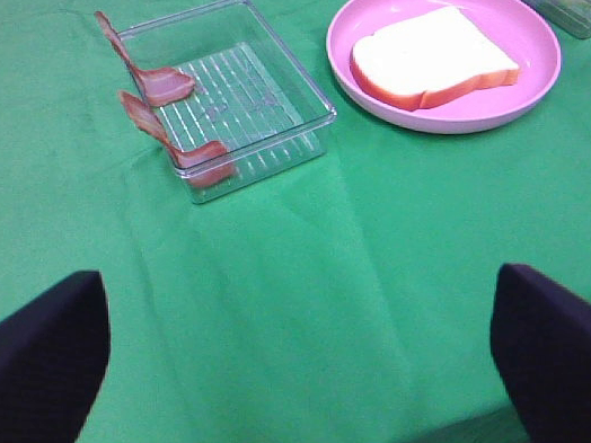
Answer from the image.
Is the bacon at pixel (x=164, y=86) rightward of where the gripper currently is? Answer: no
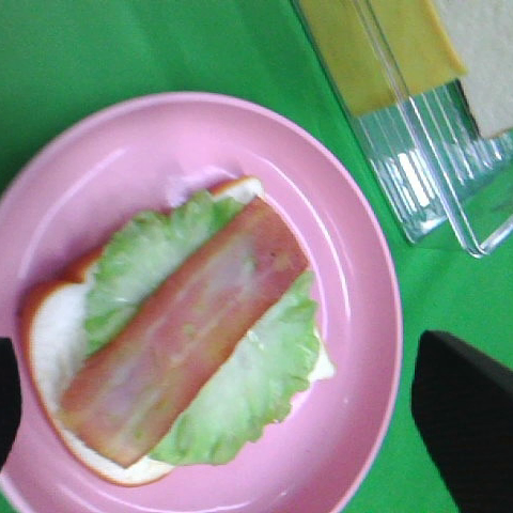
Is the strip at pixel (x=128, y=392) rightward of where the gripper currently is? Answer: no
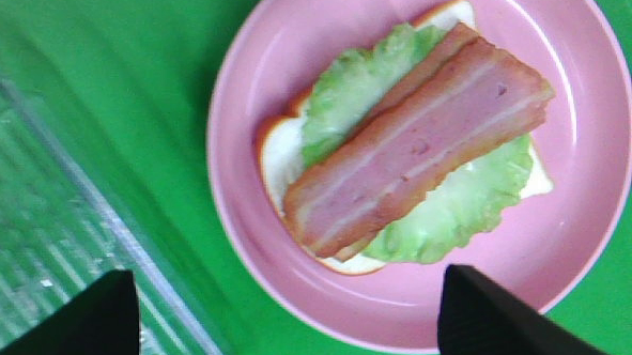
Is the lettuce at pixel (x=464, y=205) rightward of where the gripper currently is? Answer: yes
